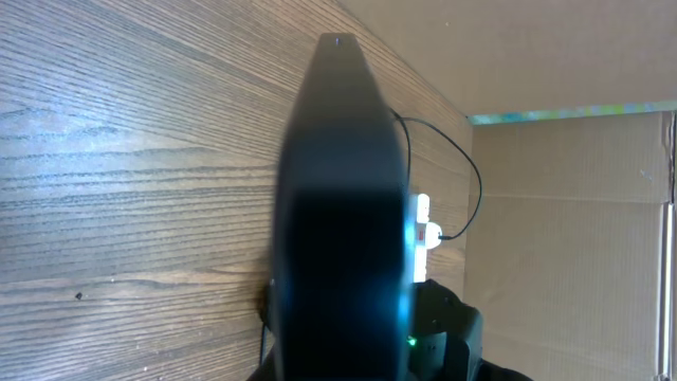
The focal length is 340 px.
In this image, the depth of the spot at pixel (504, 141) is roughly 98.5 centimetres.
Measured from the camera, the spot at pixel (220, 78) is 35.0 centimetres away.
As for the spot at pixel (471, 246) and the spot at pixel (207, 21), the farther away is the spot at pixel (471, 246).
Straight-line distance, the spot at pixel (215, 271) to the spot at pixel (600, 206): 90.6 centimetres.
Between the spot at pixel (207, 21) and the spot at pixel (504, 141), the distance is 88.5 centimetres.
